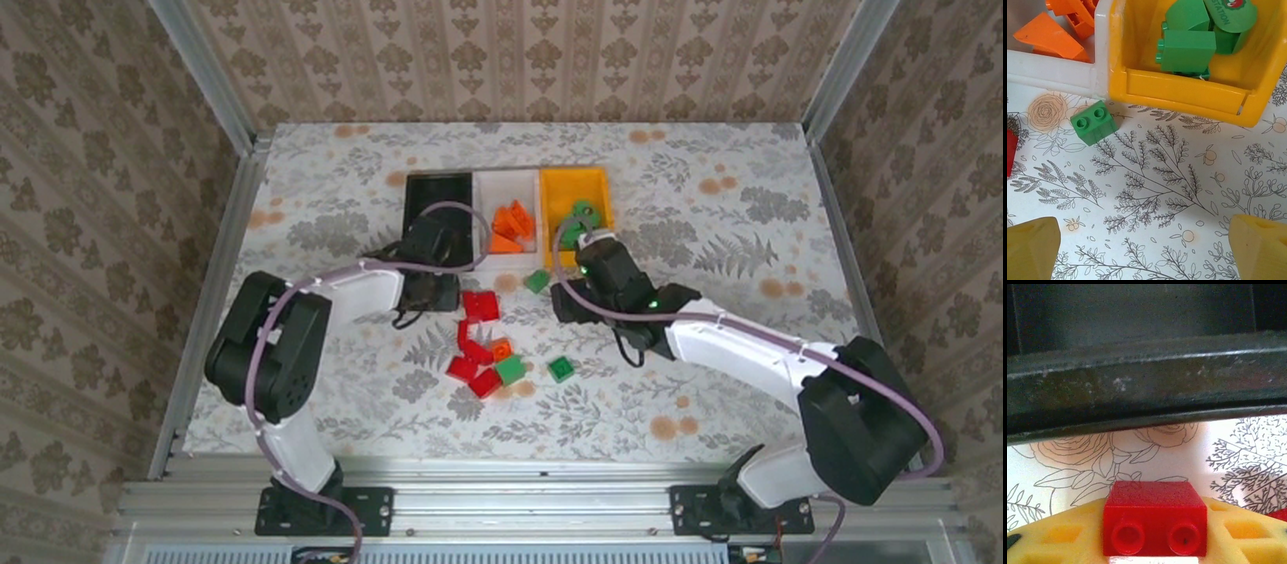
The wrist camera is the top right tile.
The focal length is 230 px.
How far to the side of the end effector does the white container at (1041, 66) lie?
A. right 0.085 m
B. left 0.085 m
B
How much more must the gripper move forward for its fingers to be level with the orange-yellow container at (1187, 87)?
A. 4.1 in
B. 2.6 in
A
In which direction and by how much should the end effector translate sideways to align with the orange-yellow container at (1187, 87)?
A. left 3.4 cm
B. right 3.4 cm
B
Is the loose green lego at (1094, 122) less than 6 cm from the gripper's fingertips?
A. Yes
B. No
B
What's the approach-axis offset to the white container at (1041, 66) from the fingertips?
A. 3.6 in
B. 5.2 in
B
